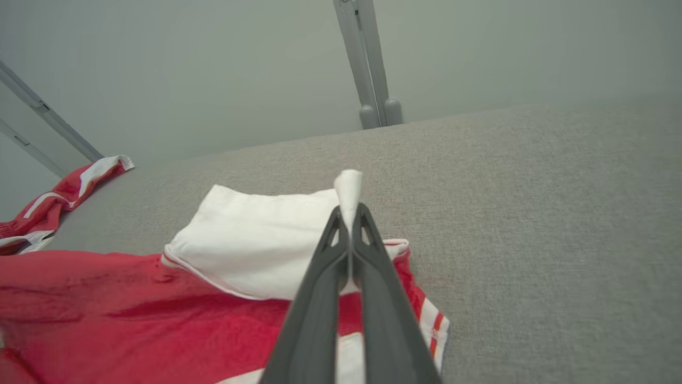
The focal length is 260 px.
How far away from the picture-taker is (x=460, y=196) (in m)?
0.23

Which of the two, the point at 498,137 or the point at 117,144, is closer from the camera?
the point at 498,137

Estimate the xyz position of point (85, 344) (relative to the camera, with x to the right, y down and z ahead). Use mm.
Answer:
(-218, 130, 211)

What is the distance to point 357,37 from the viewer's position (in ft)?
1.61

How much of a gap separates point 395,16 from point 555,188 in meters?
0.40

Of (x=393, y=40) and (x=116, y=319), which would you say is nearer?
(x=116, y=319)

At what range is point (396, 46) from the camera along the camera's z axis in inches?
19.31

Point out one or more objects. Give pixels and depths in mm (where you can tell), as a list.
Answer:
- red cloth [134,314]: 220 mm
- white sleeve [256,242]

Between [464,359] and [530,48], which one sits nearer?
[464,359]

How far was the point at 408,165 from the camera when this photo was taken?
274 mm

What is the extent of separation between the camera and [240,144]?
0.73 meters

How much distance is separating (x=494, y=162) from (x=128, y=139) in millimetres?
976

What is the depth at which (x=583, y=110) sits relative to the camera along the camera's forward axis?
0.27 meters

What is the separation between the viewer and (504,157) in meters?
0.25

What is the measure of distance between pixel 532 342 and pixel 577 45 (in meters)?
0.53

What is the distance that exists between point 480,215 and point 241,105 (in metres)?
0.60

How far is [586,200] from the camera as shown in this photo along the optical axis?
0.20 m

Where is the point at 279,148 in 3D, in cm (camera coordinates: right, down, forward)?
(-8.7, -6.2, 37.7)
